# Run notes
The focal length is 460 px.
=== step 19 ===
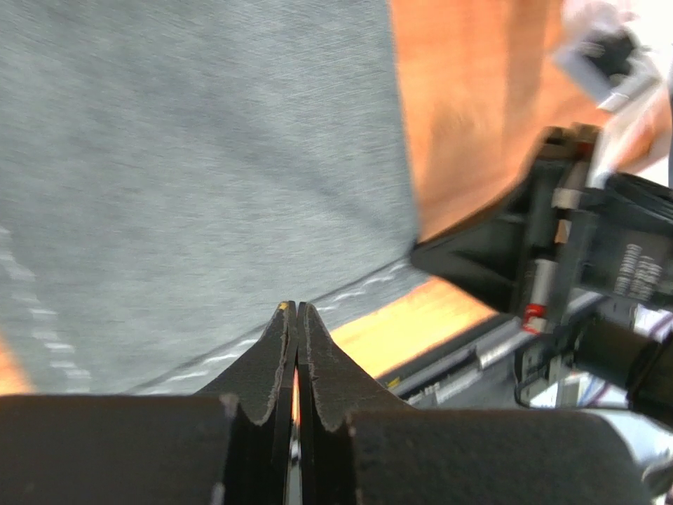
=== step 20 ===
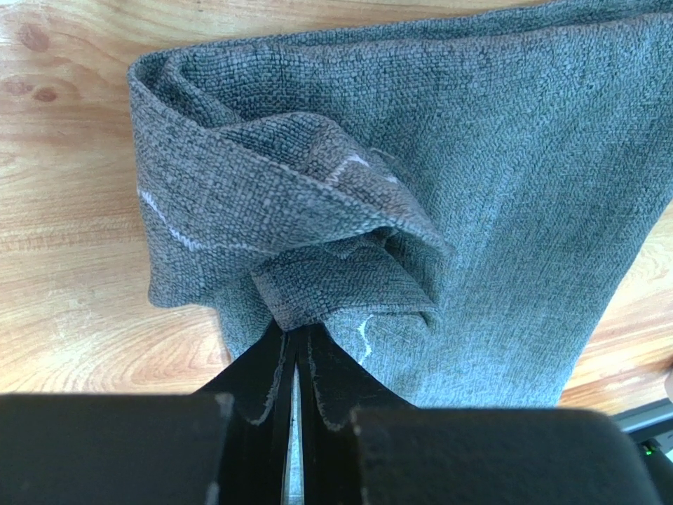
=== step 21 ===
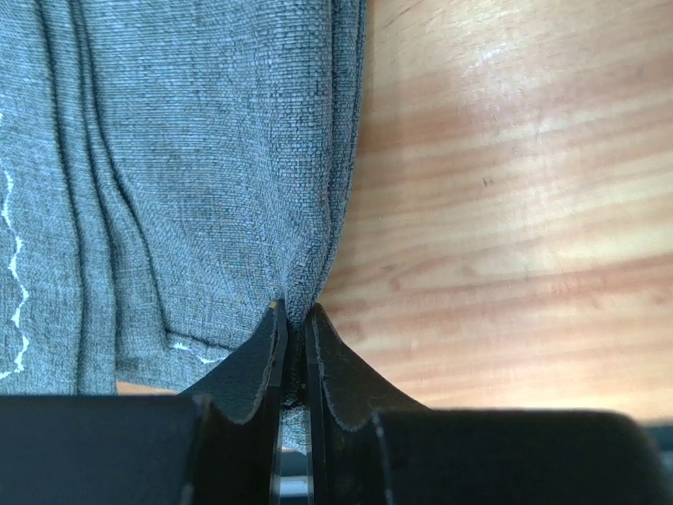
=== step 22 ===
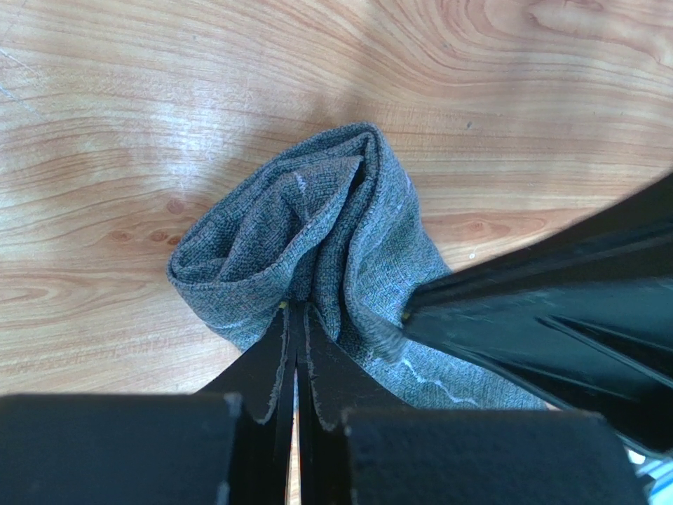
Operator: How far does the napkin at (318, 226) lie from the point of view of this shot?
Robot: 5.1 in.
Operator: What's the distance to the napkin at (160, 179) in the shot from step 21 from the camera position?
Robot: 5.9 in.
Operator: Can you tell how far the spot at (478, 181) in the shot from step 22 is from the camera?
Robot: 8.2 in.
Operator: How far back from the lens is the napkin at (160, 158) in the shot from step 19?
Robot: 8.8 in.
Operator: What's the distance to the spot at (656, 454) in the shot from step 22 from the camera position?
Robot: 5.2 in.
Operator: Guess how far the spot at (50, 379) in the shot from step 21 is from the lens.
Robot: 6.6 in.
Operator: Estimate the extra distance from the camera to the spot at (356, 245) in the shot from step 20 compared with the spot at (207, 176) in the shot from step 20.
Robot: 1.5 in.
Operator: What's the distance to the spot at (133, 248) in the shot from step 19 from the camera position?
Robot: 8.9 in.
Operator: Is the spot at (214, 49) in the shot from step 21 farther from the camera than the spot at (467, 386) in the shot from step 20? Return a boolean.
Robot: False
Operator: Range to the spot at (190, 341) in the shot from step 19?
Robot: 10.2 in.
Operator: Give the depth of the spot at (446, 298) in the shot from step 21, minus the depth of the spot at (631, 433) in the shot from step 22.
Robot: 1.2 in.
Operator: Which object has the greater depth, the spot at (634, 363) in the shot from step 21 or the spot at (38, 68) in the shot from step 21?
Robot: The spot at (634, 363) in the shot from step 21.
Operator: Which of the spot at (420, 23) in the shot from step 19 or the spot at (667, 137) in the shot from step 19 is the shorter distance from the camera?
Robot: The spot at (420, 23) in the shot from step 19.
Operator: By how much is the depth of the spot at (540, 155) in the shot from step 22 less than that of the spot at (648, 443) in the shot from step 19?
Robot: 19.8 in.
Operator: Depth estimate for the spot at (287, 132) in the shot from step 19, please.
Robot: 10.1 in.
